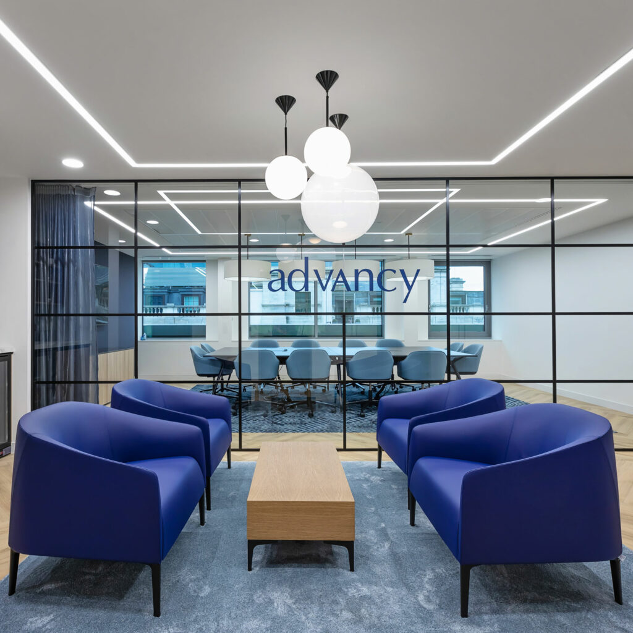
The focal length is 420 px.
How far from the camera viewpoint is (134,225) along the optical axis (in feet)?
13.5

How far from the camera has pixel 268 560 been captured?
2162mm

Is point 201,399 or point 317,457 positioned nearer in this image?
point 317,457

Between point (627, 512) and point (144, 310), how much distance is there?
13.8 feet

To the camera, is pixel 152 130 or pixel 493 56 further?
pixel 152 130

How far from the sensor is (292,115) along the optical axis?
9.36ft

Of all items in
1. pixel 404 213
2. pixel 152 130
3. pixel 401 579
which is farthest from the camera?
pixel 404 213

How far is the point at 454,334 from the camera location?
13.5 ft

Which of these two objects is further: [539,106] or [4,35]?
[539,106]

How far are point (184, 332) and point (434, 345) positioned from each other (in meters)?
2.49

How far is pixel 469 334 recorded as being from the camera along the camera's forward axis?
4117 mm

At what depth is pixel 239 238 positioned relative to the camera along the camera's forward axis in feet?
13.5

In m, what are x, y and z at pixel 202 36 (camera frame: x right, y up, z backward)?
(-0.56, 1.38, -2.07)

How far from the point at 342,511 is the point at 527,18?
8.11 ft

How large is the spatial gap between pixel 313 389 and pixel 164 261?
1941 millimetres

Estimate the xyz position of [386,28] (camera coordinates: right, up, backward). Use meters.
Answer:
(0.33, 1.38, -2.02)

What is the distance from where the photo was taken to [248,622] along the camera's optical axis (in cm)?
171

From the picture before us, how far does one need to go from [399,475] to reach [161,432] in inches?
74.0

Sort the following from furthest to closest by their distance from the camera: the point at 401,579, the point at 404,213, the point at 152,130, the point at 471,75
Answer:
the point at 404,213 > the point at 152,130 > the point at 471,75 > the point at 401,579

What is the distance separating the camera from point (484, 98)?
266cm

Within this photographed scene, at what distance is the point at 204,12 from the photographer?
189 cm

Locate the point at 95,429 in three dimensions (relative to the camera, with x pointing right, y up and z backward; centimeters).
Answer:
(-124, -64, -236)

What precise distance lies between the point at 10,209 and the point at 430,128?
3.87 metres
